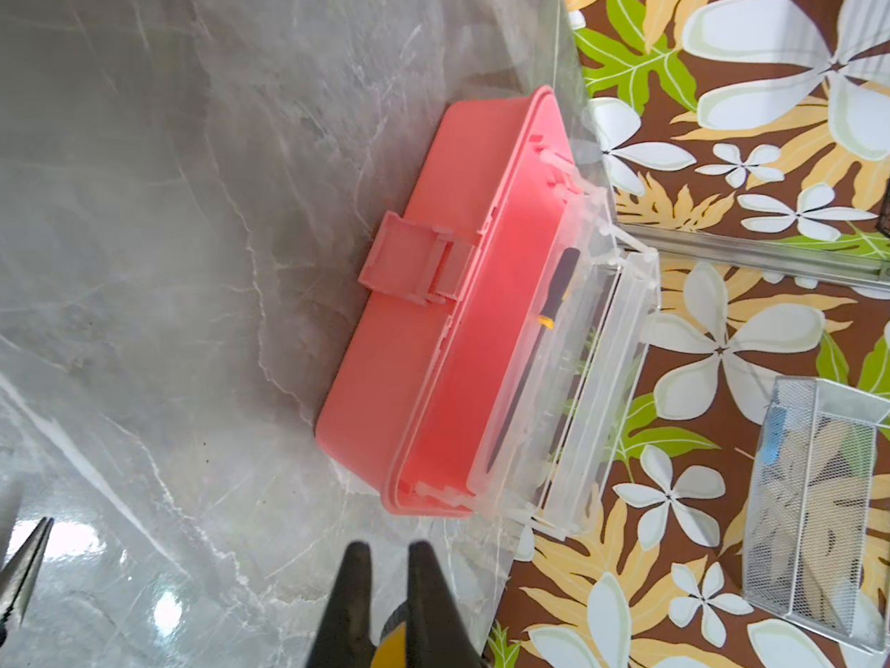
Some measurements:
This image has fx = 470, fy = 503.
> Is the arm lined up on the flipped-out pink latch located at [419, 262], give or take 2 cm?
no
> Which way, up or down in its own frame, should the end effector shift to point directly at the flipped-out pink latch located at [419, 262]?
down
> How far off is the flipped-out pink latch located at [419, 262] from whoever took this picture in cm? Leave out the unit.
29.4
